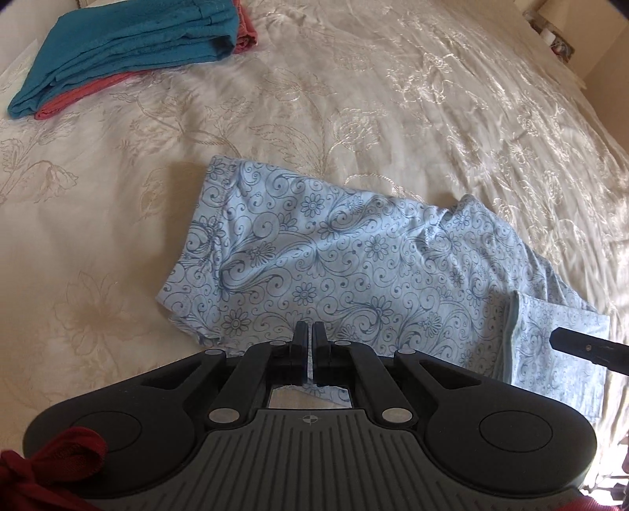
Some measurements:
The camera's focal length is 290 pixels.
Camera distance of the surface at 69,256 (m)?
~0.172 metres
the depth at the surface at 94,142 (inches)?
~8.2 inches
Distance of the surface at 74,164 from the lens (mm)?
~195 millimetres
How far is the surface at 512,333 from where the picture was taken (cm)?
~21.0 centimetres
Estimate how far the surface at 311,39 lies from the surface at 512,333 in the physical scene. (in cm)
~42.0 centimetres
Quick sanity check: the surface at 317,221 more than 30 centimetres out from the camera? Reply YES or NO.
NO
